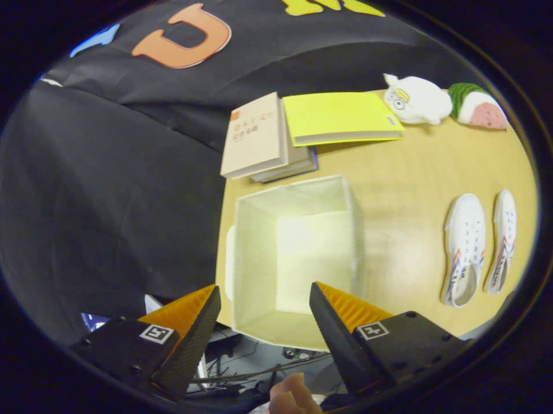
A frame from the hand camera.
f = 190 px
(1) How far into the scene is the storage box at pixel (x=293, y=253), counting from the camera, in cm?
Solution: Approx. 40.5 cm
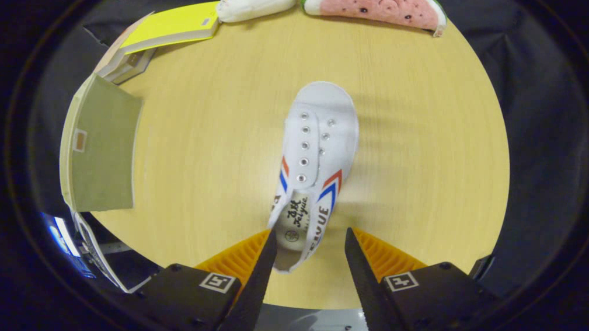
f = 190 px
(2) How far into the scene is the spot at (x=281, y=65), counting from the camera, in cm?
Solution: Approx. 26.0 cm
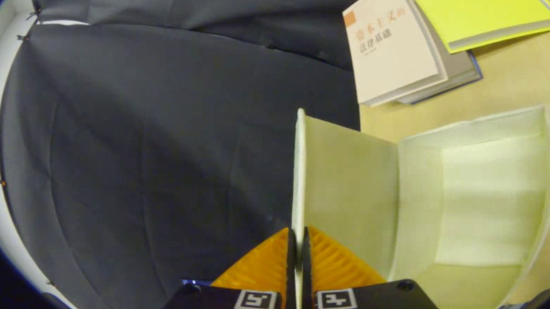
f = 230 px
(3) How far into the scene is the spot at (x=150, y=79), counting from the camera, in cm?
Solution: Approx. 64.0 cm
